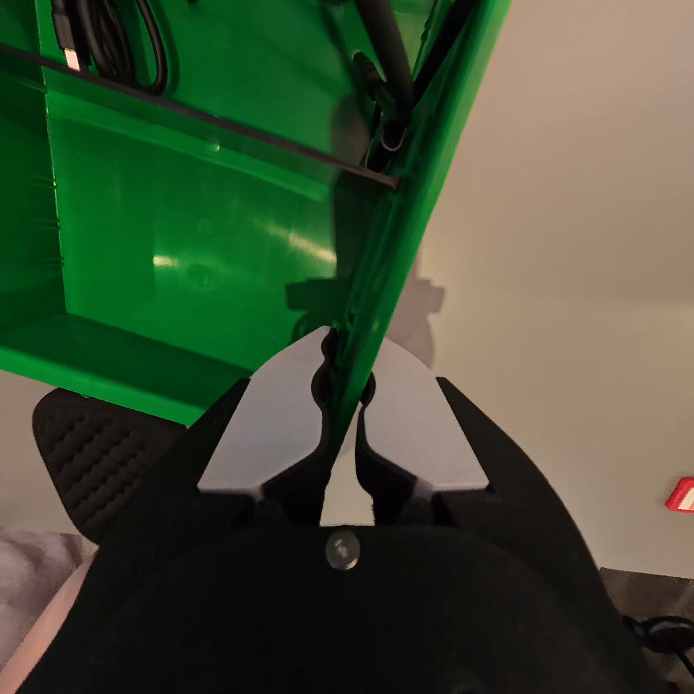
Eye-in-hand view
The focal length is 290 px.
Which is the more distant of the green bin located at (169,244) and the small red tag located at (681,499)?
The small red tag.
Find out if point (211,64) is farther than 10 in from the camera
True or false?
False.
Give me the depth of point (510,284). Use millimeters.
172 mm.
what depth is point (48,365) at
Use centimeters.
16.0 cm.
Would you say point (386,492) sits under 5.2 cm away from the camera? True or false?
False.
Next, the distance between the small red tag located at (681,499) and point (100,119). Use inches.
19.4 in.
